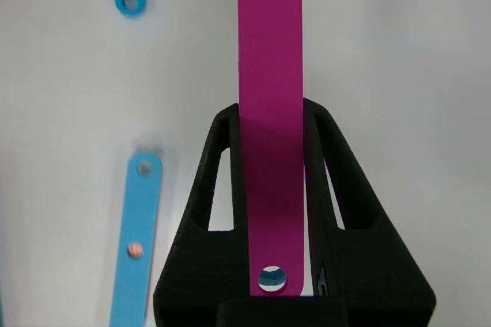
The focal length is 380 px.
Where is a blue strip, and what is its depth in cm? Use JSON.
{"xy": [144, 164], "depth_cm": 22.8}
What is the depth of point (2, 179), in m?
0.228
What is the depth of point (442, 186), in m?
0.255
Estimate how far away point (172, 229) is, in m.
0.239
